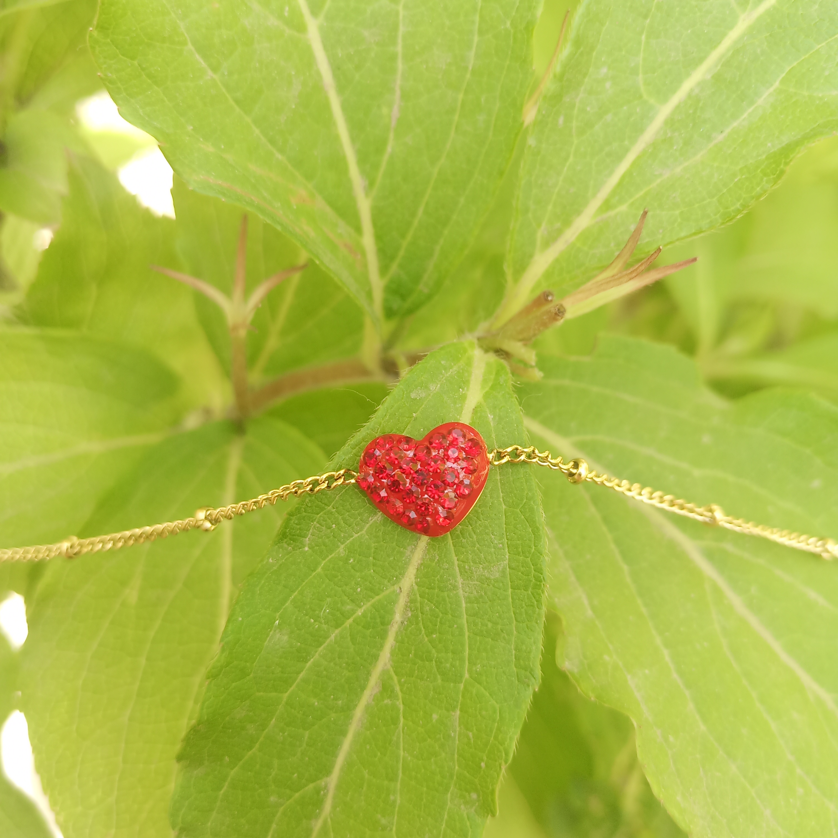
A grasp on the heart-shaped charm requires a jaw opening of about 1.2 centimeters.
